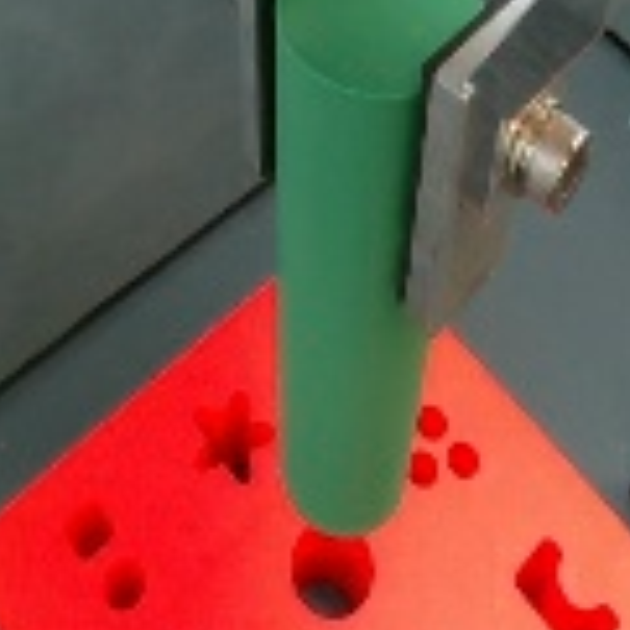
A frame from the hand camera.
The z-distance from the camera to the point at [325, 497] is 18 cm.
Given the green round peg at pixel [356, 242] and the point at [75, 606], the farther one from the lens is the point at [75, 606].
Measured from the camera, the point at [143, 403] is 38 cm away.
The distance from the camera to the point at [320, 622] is 33 cm.
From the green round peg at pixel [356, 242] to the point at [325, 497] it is 6 cm.
